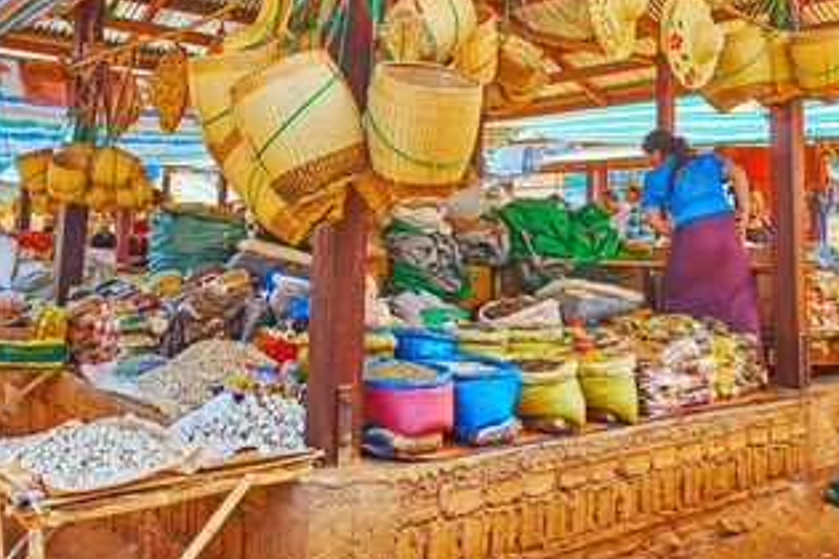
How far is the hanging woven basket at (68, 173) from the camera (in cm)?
568.8
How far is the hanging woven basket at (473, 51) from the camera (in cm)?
337.9
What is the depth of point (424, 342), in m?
3.682
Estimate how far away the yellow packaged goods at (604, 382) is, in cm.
369.3
